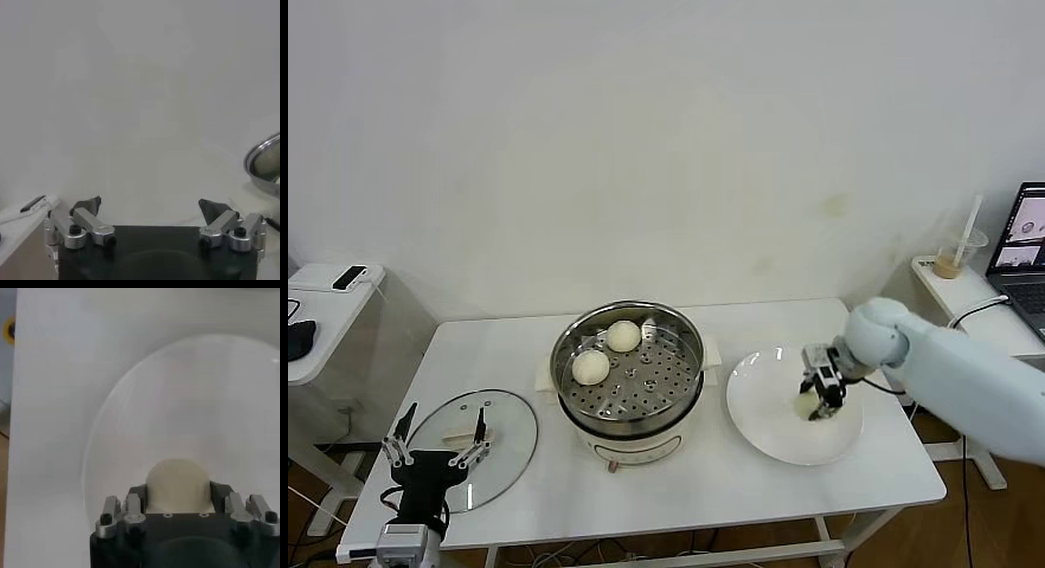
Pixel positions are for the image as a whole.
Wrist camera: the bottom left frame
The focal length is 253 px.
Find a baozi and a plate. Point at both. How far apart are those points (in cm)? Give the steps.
Baozi: pixel (178, 477), depth ≈ 22.8 cm
Plate: pixel (227, 402), depth ≈ 30.5 cm
Difference across the image ≈ 9.8 cm
Depth difference = 30.5 - 22.8 = 7.7 cm
Distance = sqrt(difference across the image^2 + depth difference^2) = sqrt(9.8^2 + 7.7^2) = 12.5 cm
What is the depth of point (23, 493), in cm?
27.0
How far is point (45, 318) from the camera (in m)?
0.275
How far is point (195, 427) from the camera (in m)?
0.299
